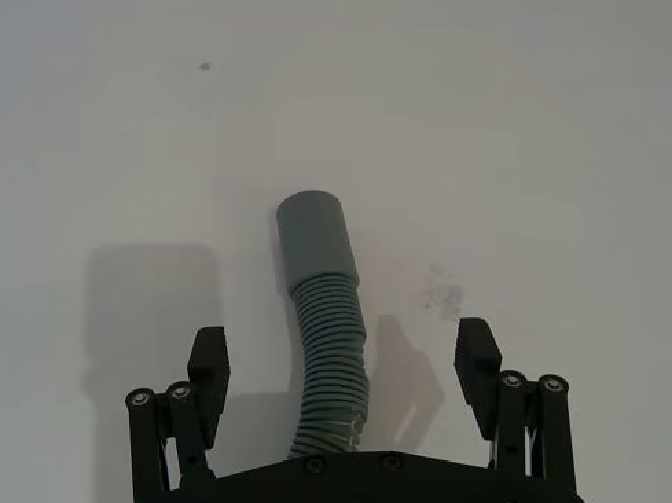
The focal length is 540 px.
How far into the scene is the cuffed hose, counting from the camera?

17.8cm

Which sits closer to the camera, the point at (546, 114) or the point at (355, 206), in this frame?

The point at (355, 206)

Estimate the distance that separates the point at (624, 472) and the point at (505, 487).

12.6cm

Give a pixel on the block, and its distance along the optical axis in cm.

Can't see any block

